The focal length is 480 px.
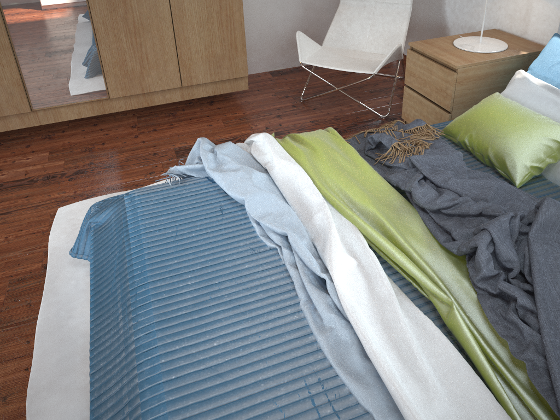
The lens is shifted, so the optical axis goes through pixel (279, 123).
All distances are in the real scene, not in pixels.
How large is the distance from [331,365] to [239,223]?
0.62m

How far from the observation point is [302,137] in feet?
6.63

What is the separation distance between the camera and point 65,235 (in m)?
2.10

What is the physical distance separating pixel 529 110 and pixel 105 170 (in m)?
2.10

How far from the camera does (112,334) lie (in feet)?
4.44

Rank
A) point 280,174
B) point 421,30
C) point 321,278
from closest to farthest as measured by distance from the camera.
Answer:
point 321,278 → point 280,174 → point 421,30

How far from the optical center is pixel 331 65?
299 centimetres

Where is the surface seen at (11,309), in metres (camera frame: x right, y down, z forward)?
(-0.99, 0.69, 1.76)

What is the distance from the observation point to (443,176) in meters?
1.63

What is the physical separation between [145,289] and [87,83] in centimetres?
175

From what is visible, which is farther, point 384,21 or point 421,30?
point 421,30

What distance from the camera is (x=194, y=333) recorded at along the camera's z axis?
4.19 feet

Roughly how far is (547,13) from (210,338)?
2365mm

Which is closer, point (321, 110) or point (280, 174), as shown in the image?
point (280, 174)

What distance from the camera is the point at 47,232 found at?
84.8 inches

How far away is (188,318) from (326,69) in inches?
109

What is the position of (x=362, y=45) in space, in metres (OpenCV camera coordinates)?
(0.58, -0.55, 3.34)

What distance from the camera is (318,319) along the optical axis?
50.5 inches

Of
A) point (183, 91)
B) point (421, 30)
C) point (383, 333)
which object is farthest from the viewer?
point (421, 30)

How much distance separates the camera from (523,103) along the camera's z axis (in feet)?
6.66

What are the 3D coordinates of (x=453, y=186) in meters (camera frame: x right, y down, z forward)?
(0.58, 0.21, 1.59)

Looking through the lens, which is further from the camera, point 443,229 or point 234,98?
point 234,98

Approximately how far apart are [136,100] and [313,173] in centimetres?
163
